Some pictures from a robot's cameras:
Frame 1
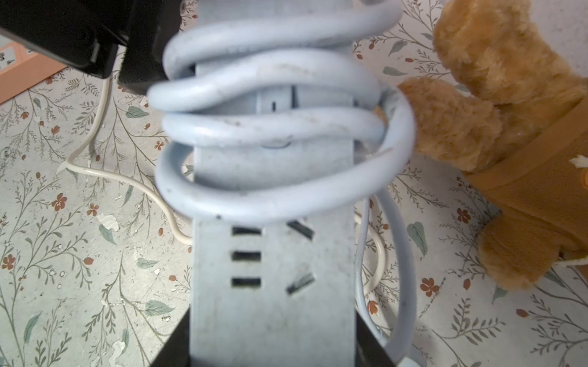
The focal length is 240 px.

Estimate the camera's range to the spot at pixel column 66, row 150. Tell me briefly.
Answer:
292 mm from the camera.
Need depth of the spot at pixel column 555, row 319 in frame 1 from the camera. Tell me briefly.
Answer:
Looks like 263 mm.
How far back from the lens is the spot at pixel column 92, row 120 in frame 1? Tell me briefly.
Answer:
Around 304 mm.
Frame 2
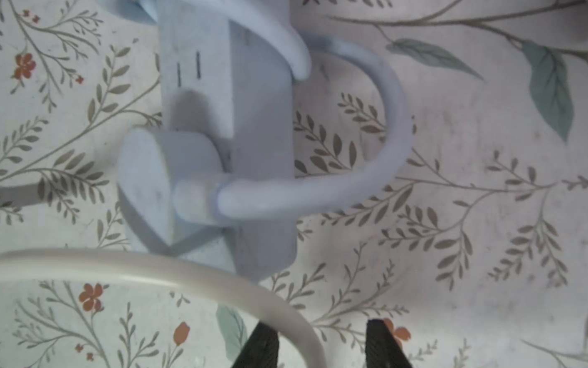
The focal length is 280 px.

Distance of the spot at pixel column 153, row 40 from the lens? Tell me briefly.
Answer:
Roughly 142 mm.
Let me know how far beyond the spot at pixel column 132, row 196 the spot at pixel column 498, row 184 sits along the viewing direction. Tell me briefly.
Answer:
by 26 mm
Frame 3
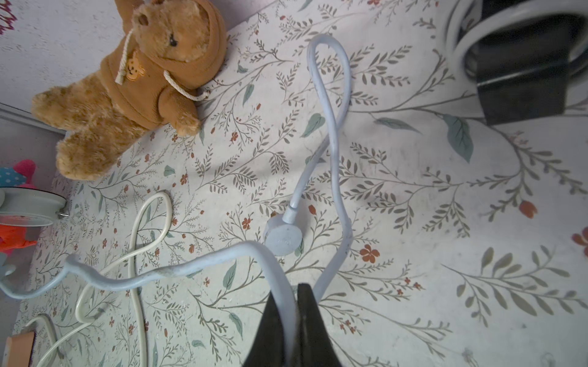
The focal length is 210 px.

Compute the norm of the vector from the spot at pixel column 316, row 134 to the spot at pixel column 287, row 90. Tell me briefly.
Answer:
Roughly 73 mm.
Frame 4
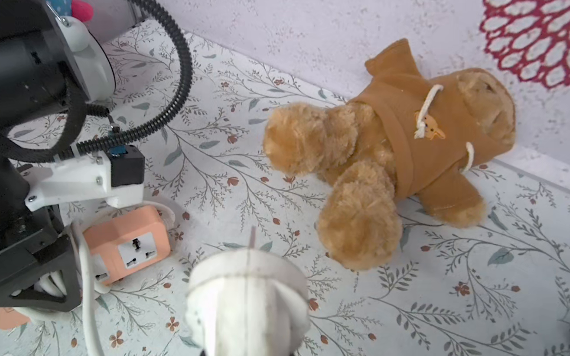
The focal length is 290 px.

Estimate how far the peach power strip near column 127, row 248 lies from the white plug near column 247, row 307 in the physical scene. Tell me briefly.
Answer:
approx 243 mm
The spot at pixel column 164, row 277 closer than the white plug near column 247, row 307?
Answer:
nope
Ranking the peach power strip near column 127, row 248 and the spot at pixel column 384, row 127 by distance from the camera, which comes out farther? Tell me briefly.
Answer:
The spot at pixel column 384, row 127, by depth.
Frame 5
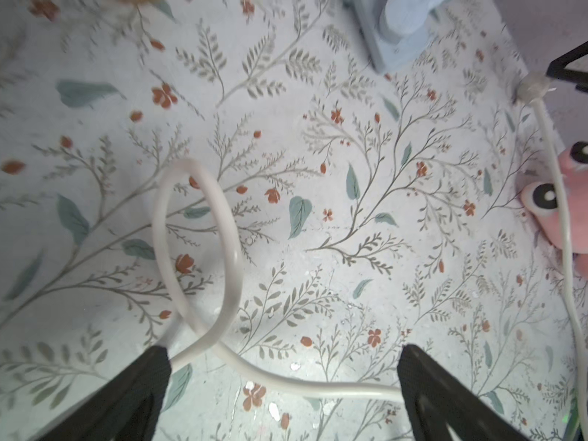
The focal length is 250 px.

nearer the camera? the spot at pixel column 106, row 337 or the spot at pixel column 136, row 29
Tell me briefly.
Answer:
The spot at pixel column 106, row 337 is closest.
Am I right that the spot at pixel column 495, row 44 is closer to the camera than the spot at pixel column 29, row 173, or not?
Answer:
nope
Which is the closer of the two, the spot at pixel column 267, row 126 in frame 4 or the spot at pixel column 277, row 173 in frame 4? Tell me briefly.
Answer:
It's the spot at pixel column 267, row 126 in frame 4.
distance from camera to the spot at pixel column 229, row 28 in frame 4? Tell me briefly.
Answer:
It's roughly 587 mm from the lens.
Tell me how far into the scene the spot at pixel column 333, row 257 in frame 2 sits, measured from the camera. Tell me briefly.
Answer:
The spot at pixel column 333, row 257 in frame 2 sits about 121 mm away.
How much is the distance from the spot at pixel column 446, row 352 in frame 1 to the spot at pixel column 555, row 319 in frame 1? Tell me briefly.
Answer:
My estimate is 108 mm.
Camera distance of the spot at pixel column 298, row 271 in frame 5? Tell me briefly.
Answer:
Estimated at 182 mm.
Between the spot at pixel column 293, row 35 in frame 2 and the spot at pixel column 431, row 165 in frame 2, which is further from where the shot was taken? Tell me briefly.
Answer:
It's the spot at pixel column 431, row 165 in frame 2.
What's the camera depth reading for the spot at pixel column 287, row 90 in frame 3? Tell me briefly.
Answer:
That's 258 mm.
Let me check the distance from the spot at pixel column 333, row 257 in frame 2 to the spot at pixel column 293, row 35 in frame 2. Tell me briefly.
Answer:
roughly 82 mm
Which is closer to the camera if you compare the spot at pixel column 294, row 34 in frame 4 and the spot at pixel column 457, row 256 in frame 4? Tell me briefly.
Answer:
The spot at pixel column 457, row 256 in frame 4, by the look of it.
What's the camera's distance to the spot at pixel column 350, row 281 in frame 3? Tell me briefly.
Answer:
Its depth is about 181 mm.
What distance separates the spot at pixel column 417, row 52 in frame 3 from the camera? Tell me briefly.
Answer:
Close to 193 mm.
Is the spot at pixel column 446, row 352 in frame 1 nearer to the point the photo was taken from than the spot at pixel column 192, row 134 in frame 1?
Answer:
nope
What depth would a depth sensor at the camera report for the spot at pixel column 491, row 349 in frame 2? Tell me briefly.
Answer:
It's 106 mm away.
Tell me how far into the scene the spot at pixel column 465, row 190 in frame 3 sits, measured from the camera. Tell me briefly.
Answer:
Maybe 156 mm.
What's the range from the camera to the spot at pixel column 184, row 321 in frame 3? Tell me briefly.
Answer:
261 mm or so.
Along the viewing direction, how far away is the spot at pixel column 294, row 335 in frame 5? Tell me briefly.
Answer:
Maybe 175 mm.
